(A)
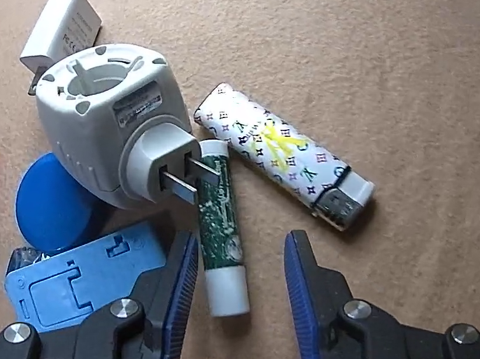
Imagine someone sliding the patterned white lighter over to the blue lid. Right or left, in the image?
left
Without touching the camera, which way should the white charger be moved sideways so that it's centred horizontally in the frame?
right
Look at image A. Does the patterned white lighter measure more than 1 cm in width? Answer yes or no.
yes
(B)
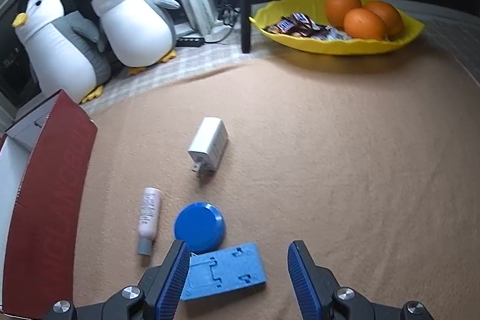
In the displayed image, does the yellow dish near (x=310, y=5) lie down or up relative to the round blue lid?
up
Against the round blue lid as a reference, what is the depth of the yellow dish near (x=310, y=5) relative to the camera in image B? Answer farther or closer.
farther
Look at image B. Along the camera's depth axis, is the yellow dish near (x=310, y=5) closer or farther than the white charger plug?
farther
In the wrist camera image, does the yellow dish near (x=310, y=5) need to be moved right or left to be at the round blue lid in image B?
left
